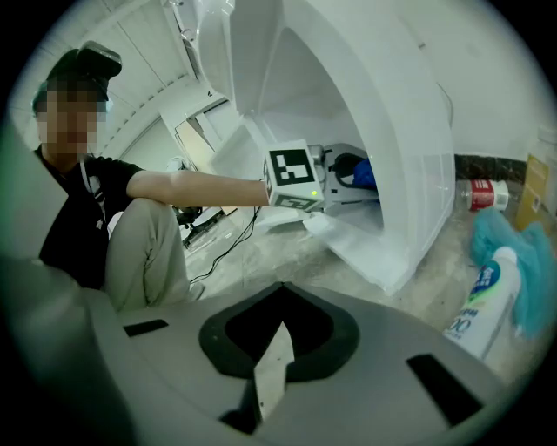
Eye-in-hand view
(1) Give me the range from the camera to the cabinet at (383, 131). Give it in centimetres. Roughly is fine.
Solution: Somewhere near 8 centimetres.
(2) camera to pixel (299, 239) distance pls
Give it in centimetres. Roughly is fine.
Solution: Approximately 42 centimetres.
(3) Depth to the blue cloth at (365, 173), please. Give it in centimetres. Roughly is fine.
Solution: About 17 centimetres from the camera.
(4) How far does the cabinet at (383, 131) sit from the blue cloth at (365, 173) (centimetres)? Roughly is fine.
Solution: It's about 10 centimetres.
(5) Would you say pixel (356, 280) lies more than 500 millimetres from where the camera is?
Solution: No.
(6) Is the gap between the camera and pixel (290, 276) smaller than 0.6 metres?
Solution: Yes.
